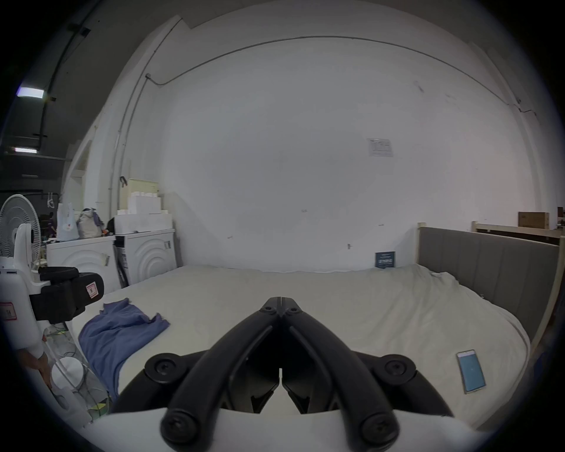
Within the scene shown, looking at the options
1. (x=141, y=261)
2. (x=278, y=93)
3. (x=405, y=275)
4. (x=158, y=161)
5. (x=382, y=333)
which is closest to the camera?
(x=382, y=333)

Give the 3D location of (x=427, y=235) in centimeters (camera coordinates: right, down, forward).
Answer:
(103.5, 6.5, 90.3)

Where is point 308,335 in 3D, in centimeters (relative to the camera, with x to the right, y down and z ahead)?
(1.2, 5.0, 6.6)

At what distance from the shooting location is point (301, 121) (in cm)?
125.4

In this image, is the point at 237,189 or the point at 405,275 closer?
the point at 405,275

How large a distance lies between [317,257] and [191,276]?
96.8cm

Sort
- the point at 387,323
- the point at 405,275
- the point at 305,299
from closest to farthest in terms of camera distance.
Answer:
the point at 387,323 → the point at 305,299 → the point at 405,275

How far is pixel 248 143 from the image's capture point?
1.353 meters

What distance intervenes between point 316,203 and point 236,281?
2.664 feet

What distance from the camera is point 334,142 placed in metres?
1.214

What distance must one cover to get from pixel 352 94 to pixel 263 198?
1284 mm

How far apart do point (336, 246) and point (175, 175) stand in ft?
5.802

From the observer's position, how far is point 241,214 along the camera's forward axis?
1391mm

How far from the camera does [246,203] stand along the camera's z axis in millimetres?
1378

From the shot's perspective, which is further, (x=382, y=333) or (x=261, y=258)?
(x=261, y=258)

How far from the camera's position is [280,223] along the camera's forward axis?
1323mm

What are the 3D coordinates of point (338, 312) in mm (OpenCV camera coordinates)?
(233, 359, 614)

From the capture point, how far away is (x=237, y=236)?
1.403 m

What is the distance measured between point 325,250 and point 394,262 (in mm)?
601

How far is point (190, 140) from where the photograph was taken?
1.486 m

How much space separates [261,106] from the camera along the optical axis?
1310mm

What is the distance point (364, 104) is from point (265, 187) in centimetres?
119.7

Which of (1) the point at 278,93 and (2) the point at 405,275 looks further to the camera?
(1) the point at 278,93
